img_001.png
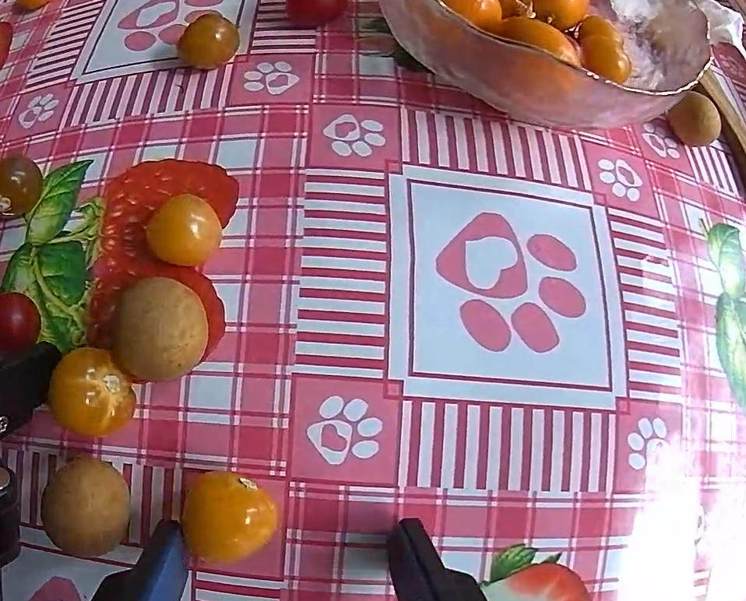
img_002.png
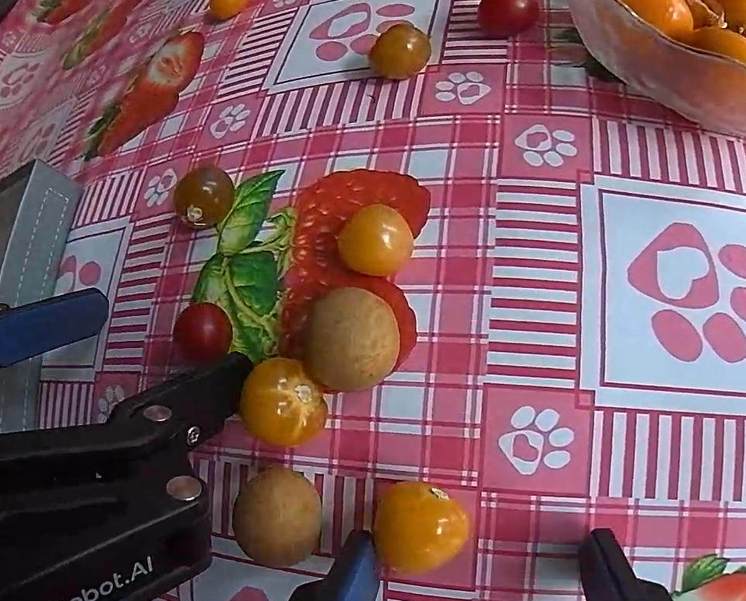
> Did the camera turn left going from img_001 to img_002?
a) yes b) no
a
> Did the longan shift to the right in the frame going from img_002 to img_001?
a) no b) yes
a
